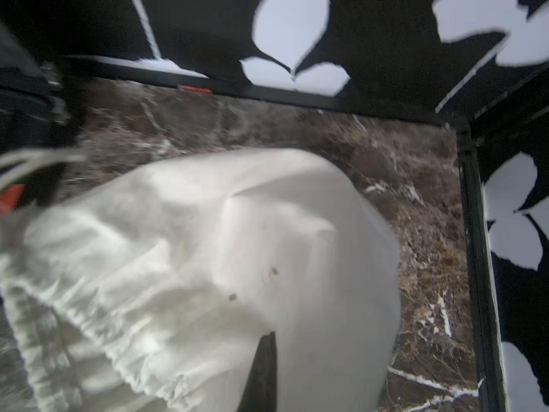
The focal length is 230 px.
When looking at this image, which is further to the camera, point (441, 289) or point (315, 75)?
point (315, 75)

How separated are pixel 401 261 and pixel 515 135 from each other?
242mm

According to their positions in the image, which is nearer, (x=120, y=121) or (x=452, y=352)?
(x=452, y=352)

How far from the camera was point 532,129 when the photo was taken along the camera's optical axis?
0.301m

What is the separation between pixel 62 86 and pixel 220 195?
9.91 inches

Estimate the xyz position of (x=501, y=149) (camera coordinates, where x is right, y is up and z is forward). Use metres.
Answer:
(0.330, 0.077, 0.335)

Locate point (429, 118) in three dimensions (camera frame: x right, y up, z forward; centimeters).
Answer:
(22.3, 11.7, 33.4)

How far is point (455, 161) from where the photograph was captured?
12.15 inches

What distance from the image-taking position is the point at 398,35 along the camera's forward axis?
253 mm

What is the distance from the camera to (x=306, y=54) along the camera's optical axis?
28.4 cm

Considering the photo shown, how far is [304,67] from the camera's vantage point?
30.2 cm

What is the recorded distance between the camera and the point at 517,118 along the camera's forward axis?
0.310m

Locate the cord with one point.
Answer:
(2, 167)

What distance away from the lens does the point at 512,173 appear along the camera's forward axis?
0.318 meters

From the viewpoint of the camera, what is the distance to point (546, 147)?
28.3 centimetres

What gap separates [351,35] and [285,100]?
4.05 inches

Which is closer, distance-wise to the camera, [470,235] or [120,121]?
[120,121]

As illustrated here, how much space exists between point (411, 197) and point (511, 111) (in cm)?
18.1
